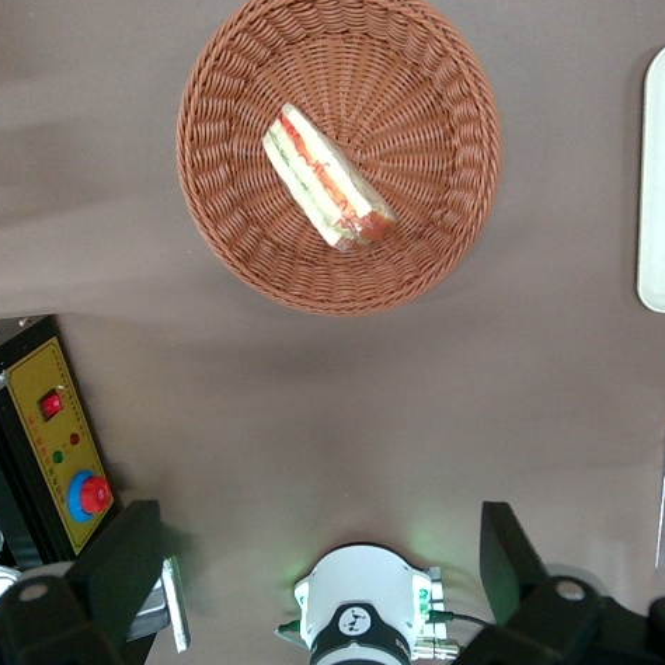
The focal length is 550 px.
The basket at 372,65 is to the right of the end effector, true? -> Yes.
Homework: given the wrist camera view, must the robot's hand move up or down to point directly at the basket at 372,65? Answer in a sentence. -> Go up.
